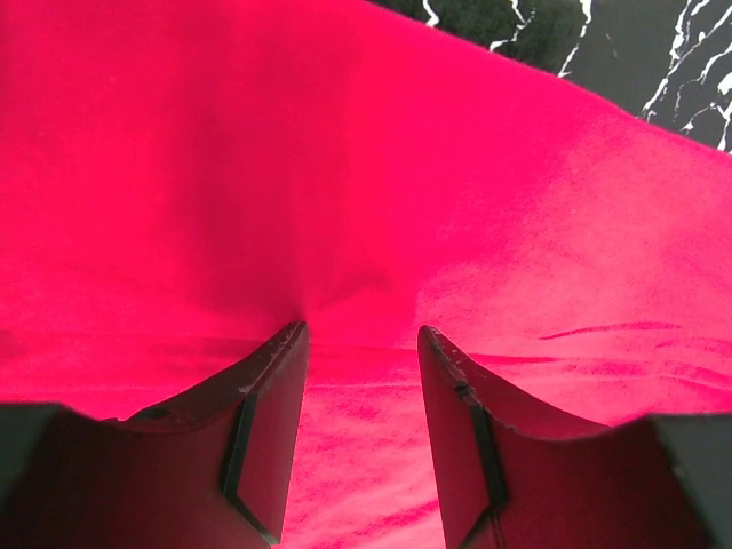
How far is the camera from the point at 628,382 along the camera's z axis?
231 mm

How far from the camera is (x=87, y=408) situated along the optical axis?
0.137 m

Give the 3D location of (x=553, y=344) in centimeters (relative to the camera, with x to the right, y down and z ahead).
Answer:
(8.2, 2.9, 19.6)

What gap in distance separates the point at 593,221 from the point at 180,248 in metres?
0.147

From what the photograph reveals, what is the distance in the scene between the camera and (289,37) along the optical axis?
0.110m

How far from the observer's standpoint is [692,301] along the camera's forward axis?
0.215 metres

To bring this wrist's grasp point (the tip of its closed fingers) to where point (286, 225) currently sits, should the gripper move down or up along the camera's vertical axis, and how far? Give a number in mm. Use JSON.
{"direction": "up", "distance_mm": 35}

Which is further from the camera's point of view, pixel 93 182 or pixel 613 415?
pixel 613 415

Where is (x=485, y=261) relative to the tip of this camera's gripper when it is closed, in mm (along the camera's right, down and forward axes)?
(44, -26, 12)

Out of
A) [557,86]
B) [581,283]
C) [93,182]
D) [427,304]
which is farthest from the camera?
[581,283]

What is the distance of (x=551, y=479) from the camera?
0.166ft

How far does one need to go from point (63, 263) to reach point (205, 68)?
6.3 cm

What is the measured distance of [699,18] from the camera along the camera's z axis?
15.1 cm

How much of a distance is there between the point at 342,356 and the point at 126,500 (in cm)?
11.6

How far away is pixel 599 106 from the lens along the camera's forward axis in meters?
0.146

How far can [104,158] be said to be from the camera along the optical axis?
0.109 metres

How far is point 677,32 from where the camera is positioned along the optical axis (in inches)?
5.93

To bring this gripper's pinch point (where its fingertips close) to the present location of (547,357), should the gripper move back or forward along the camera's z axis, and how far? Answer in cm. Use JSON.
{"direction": "forward", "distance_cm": 5.0}

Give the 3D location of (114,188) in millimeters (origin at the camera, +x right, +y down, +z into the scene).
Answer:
(-65, -23, 113)

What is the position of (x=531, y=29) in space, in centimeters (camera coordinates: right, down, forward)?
(4.9, -7.5, 13.3)

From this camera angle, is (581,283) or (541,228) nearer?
(541,228)

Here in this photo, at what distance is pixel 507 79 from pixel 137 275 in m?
0.121

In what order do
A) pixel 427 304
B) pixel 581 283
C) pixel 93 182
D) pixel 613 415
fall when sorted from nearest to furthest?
pixel 93 182 → pixel 427 304 → pixel 581 283 → pixel 613 415

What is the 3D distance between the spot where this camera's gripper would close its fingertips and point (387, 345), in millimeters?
20

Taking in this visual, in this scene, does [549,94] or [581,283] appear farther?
[581,283]

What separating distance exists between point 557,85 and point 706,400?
236 mm

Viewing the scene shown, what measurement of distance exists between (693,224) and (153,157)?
0.209 metres
